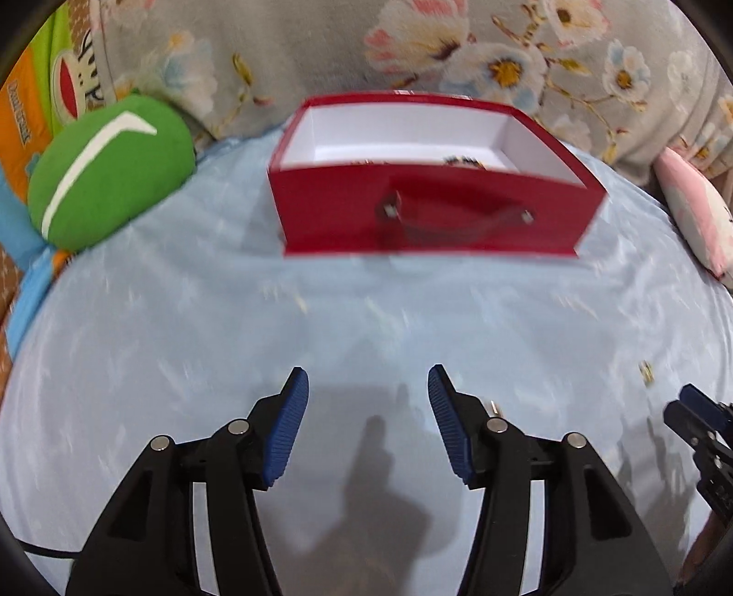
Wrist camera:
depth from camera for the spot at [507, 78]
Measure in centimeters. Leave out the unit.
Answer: 35.9
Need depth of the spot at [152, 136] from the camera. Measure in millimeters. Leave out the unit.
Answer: 325
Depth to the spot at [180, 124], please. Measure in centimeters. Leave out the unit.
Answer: 37.4
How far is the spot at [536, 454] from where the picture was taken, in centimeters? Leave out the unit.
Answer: 6.5
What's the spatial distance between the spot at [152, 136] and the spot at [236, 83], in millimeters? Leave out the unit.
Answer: 177
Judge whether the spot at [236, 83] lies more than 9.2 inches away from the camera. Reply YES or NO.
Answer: YES
